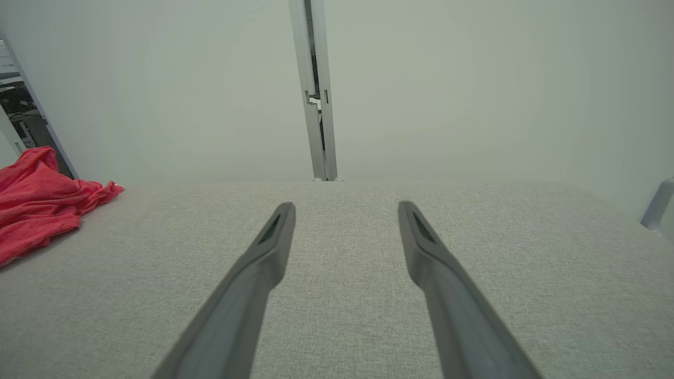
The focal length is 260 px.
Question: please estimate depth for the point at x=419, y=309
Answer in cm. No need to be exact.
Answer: Looks like 24cm.

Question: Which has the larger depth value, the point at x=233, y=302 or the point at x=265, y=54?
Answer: My answer is the point at x=265, y=54.

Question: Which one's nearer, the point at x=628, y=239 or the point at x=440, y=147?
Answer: The point at x=628, y=239, by the look of it.

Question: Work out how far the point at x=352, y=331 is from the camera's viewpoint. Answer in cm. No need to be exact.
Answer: Roughly 22cm.

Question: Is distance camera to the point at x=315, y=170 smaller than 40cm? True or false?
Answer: false

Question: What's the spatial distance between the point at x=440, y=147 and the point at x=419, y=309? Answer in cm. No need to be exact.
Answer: Somewhere around 58cm.

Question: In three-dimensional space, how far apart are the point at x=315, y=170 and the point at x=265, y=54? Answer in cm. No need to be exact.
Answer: Close to 35cm.

